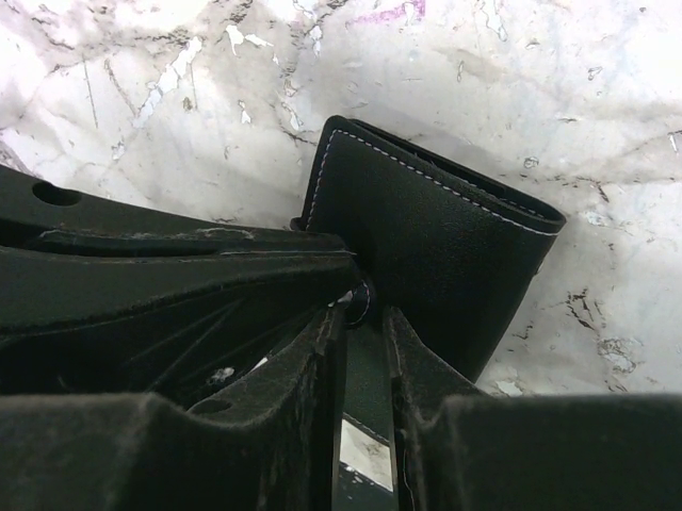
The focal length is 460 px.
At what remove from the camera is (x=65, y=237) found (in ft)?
0.36

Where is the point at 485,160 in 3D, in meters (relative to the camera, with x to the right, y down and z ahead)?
(0.042, -0.028, 0.132)

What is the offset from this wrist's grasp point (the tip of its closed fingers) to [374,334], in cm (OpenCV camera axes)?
(0.4, 0.8, 1.0)

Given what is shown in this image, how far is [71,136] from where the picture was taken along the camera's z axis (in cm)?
24.5

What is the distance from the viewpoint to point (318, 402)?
92mm

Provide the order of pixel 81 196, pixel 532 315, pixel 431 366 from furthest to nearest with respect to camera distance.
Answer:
1. pixel 532 315
2. pixel 81 196
3. pixel 431 366

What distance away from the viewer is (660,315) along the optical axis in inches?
4.72

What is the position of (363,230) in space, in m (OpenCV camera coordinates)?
(0.007, -0.008, 0.146)

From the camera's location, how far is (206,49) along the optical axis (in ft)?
0.58

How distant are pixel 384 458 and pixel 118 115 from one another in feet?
0.64

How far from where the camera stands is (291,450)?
68mm

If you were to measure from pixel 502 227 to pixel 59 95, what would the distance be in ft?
0.74

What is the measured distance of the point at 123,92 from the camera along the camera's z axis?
0.21 metres

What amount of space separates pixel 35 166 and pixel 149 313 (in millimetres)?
218

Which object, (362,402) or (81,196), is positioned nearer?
(81,196)

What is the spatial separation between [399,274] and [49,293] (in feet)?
0.29

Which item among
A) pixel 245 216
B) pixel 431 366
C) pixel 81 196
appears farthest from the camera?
pixel 245 216

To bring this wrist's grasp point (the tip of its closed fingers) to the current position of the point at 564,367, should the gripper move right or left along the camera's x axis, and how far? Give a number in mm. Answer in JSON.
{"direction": "right", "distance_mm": 64}

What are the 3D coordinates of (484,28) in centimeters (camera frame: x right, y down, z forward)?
(3.8, -6.1, 12.0)

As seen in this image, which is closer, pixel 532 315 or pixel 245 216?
pixel 532 315

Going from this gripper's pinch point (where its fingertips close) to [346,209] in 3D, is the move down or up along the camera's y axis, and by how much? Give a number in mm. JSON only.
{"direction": "up", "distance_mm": 34}

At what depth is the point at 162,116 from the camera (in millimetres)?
202

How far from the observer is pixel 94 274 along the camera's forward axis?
105mm

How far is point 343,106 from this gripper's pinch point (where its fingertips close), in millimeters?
69

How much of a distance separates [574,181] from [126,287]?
0.378 feet

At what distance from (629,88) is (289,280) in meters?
0.10

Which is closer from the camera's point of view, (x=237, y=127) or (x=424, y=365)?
(x=424, y=365)
